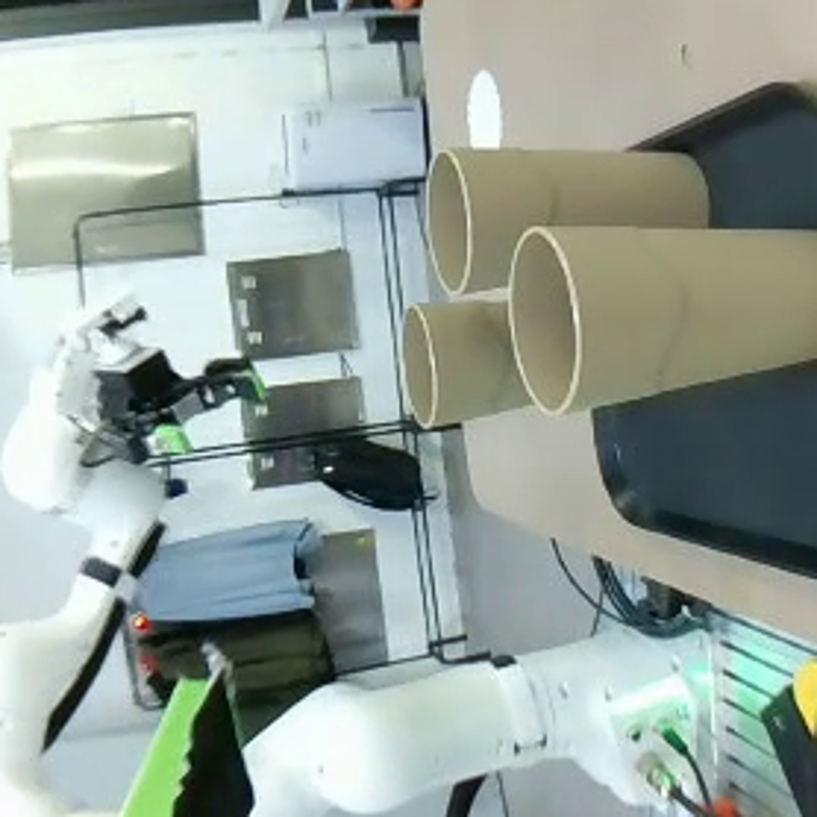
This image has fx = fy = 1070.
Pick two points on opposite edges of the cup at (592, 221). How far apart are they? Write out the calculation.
Real size ≈ 16.9 cm
Opposite edges: (427, 221), (706, 221)
Apparent size = 706 − 427 = 279 px
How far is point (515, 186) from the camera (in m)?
0.577
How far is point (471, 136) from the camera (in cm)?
105.5
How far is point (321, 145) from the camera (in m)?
4.241
